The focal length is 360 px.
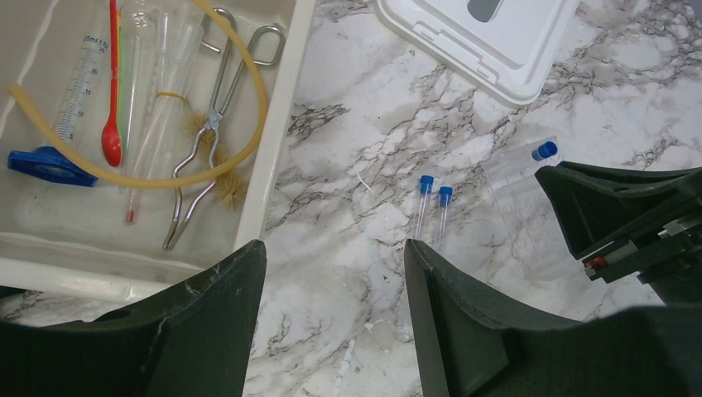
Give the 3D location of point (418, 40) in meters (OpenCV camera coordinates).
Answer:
(0.069, -0.175, 0.387)

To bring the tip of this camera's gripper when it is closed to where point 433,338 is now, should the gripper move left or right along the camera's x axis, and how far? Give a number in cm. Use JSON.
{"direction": "right", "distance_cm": 3.0}

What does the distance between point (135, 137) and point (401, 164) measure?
0.242 metres

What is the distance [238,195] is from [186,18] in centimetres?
17.1

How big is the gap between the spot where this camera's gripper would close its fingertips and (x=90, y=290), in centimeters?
11.1

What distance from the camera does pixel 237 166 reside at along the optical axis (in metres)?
0.307

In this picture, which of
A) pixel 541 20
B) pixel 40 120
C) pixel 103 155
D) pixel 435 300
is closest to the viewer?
pixel 435 300

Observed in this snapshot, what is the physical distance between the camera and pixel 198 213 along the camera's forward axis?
29.9cm

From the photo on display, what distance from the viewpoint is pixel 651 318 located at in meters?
0.034

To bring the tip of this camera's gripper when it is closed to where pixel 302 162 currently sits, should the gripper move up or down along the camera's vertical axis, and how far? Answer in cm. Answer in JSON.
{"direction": "up", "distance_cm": 5.7}

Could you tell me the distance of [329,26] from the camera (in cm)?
37.5

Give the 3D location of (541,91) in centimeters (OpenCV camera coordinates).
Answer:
(22.3, -13.2, 42.3)

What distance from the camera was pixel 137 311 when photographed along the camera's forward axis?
7.6cm

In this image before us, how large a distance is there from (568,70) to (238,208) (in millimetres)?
422

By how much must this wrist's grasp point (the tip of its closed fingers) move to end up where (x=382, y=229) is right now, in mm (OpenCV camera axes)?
(35, 7, 197)

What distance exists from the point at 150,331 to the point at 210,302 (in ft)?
0.087

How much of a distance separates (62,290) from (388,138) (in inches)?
11.25

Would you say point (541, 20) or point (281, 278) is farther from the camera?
point (541, 20)

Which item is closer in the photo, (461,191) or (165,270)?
(165,270)

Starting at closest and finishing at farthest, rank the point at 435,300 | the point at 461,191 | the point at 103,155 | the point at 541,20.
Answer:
the point at 435,300
the point at 103,155
the point at 461,191
the point at 541,20

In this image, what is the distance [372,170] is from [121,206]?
0.222 metres

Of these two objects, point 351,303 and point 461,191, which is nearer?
point 351,303

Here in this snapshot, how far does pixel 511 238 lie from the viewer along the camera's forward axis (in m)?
0.376

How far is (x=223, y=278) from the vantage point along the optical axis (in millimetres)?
99

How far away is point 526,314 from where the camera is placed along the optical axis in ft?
0.241

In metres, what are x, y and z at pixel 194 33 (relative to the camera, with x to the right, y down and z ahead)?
(-0.145, -0.153, 0.321)

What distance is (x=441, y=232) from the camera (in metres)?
0.359
